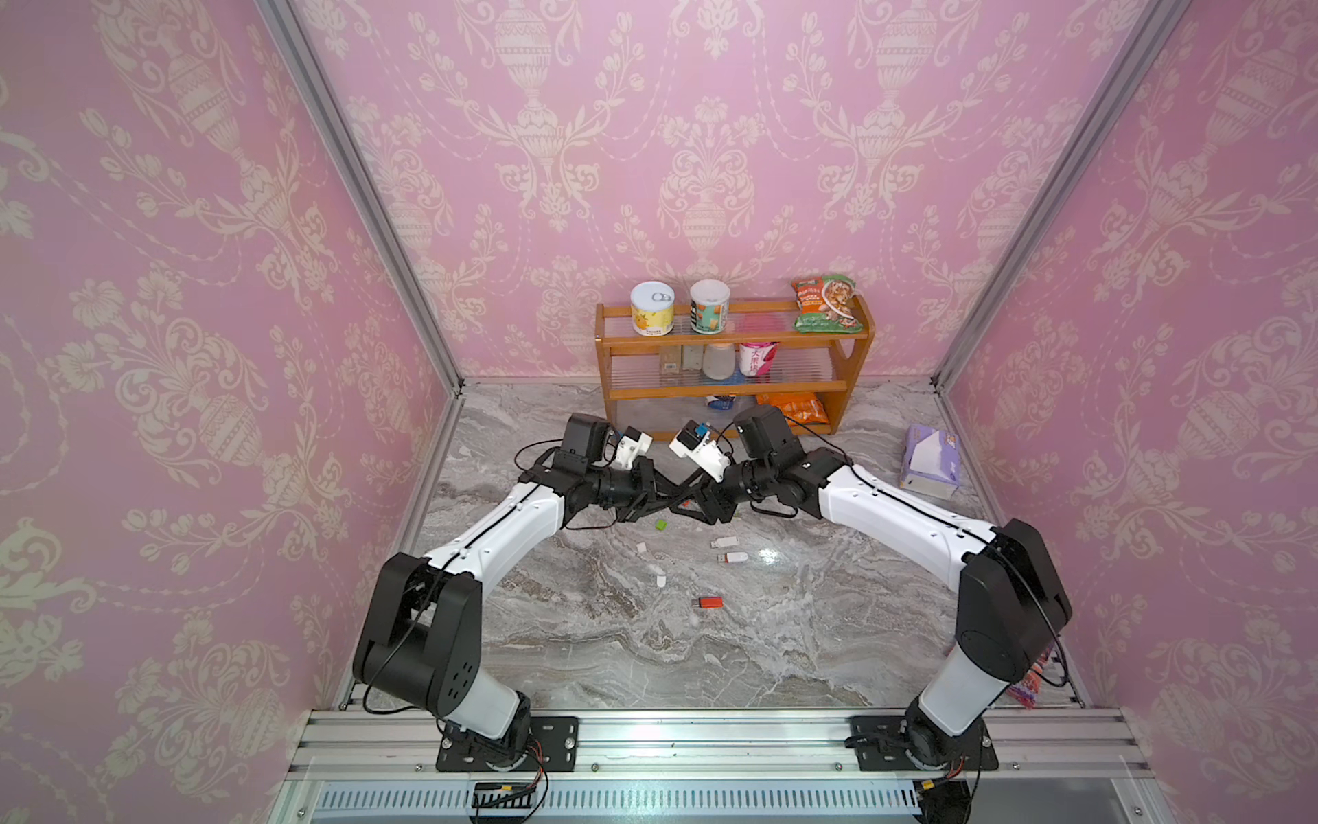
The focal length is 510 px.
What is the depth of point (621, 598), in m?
0.899
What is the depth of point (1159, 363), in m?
0.726
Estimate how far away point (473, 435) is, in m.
1.130
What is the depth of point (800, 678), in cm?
81.4
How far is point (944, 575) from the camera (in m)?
0.500
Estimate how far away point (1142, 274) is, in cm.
74.6
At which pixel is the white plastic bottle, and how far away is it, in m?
(719, 359), 1.004 m
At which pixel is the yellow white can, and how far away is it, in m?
(652, 303), 0.870 m
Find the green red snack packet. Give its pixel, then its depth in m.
(826, 306), 0.886 m
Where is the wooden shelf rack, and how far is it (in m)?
(655, 386), 1.047 m
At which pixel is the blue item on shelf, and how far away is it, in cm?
(722, 403), 112.6 cm
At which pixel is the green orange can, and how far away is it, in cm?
(710, 298), 85.9 cm
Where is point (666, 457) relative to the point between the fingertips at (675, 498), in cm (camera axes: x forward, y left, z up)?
-6.4, 1.3, 6.9
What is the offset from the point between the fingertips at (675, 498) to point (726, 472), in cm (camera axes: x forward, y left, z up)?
-7.1, -7.5, 4.7
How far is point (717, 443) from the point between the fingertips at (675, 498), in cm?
13.3
